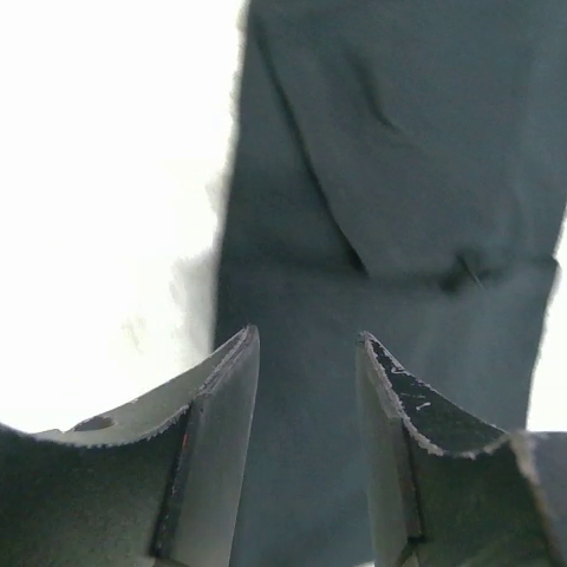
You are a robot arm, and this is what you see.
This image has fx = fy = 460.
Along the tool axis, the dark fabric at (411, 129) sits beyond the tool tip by 0.143 metres.
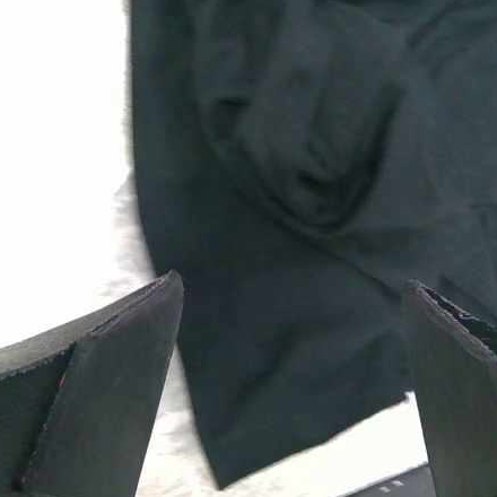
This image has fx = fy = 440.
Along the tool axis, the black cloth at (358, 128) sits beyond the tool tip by 0.101 metres.
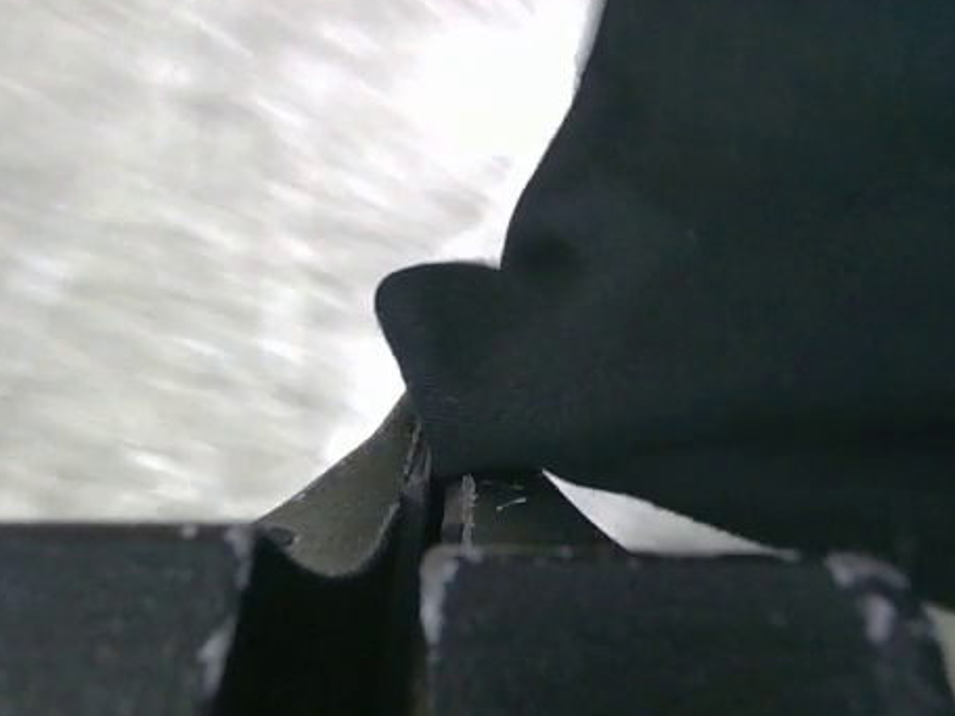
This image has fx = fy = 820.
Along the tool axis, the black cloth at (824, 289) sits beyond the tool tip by 0.040 metres.
